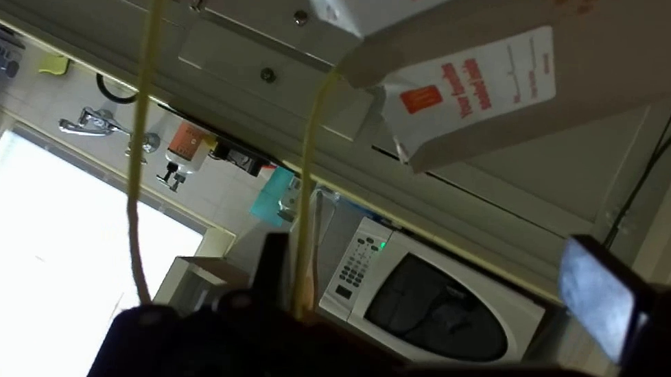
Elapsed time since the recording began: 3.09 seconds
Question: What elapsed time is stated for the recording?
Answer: 3.09 seconds

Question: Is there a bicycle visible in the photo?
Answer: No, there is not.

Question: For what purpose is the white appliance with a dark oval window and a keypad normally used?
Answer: It is normally used for heating or cooking food.

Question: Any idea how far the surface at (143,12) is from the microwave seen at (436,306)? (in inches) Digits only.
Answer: 38.9

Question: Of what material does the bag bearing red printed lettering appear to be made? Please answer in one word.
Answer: Paper

